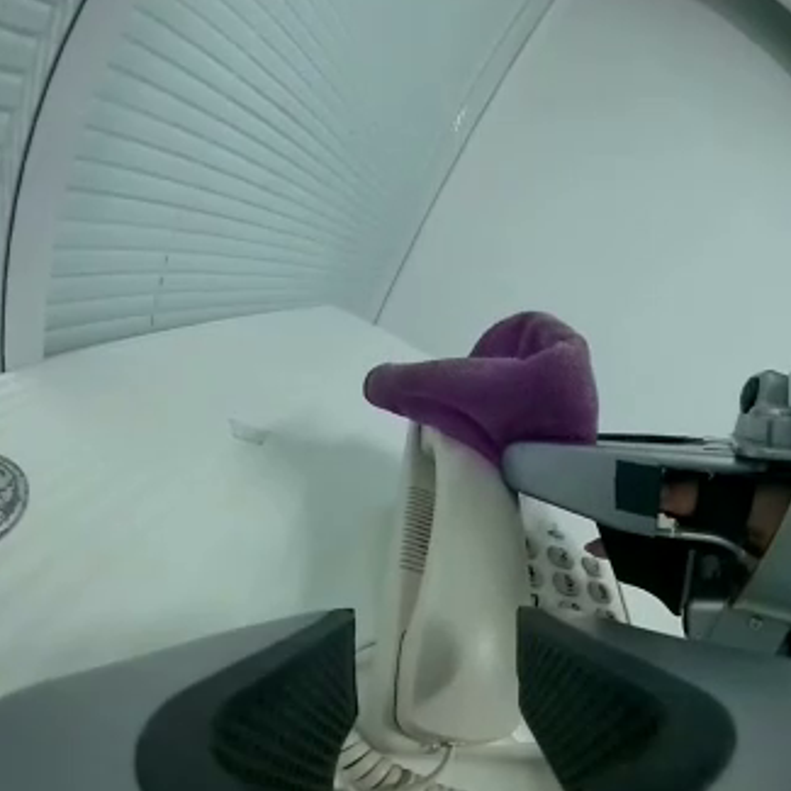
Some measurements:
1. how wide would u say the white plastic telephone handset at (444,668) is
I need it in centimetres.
Looks like 5.9 centimetres.
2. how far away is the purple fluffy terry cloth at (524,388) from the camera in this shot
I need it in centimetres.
The camera is 16.1 centimetres from the purple fluffy terry cloth at (524,388).
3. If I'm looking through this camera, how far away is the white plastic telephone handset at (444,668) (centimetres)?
About 11.8 centimetres from the camera.
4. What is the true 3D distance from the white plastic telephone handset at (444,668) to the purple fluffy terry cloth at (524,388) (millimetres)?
Just about 118 millimetres.
